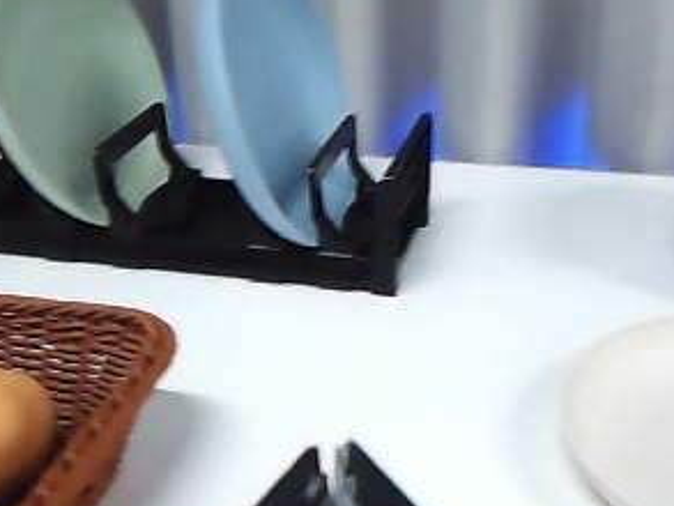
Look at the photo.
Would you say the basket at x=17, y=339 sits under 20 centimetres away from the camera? No
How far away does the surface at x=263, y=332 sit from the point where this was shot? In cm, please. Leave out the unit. 59.6
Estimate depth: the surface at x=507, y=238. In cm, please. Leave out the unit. 70.4
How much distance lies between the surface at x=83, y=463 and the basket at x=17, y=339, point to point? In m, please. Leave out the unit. 0.123
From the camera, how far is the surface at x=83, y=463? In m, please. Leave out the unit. 0.390
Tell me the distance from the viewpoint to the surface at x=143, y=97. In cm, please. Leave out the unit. 75.7
